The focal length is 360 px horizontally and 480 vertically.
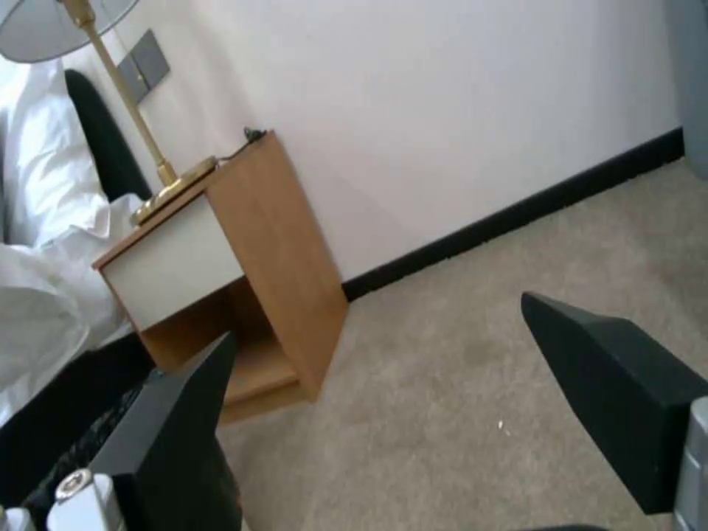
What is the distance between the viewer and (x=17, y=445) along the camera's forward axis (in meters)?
0.696

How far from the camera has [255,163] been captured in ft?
2.701

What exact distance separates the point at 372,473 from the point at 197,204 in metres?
0.485

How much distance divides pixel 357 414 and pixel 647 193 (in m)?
0.657

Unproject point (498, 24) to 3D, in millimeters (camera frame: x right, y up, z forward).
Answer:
(293, 360, 732)

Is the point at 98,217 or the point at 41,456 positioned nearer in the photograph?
the point at 41,456

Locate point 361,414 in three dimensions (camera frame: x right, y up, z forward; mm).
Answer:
(14, -221, 693)

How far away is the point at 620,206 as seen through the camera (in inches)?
28.47

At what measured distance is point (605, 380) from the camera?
0.089m

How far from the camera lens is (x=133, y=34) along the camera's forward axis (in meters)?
0.958

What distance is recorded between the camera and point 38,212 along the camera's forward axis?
36.20 inches

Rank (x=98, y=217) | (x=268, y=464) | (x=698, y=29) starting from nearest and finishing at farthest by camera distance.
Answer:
(x=698, y=29)
(x=268, y=464)
(x=98, y=217)

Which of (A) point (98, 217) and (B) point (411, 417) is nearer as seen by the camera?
(B) point (411, 417)

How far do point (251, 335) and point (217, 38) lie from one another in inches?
24.16

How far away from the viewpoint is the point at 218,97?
3.134 feet

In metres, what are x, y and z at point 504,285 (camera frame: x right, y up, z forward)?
(0.307, -0.039, 0.737)

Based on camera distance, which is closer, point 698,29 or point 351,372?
point 698,29

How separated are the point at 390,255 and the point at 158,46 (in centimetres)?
74.6

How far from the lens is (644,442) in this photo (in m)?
0.078

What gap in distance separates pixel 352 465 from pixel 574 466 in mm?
335

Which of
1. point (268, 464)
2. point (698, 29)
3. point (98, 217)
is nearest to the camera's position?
point (698, 29)

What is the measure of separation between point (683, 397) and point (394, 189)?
0.854 m

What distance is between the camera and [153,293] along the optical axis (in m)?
0.812
